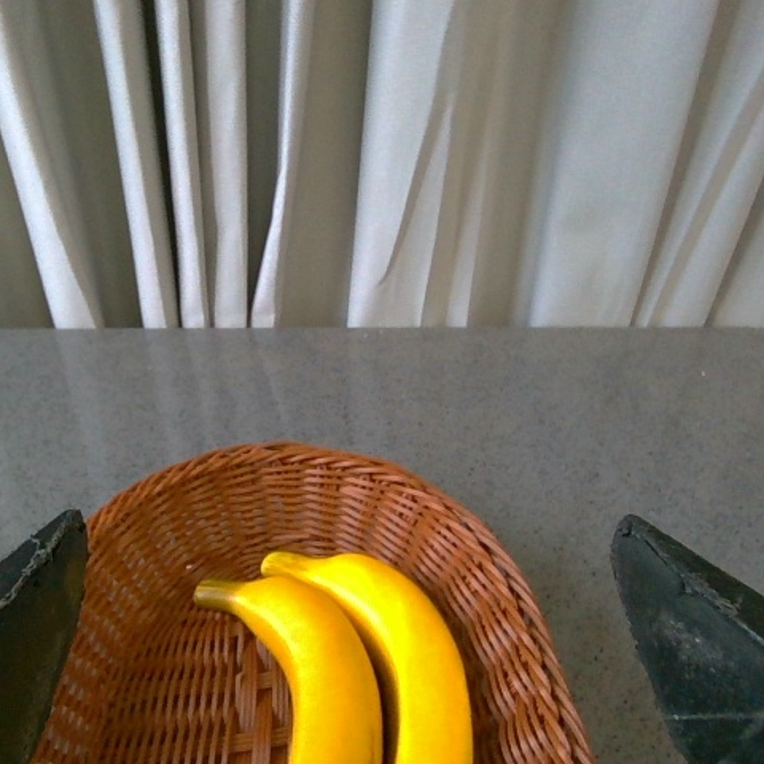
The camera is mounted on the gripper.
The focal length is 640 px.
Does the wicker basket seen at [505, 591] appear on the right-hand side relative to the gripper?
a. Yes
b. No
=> a
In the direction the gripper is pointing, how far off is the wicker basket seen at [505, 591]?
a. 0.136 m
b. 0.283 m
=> a
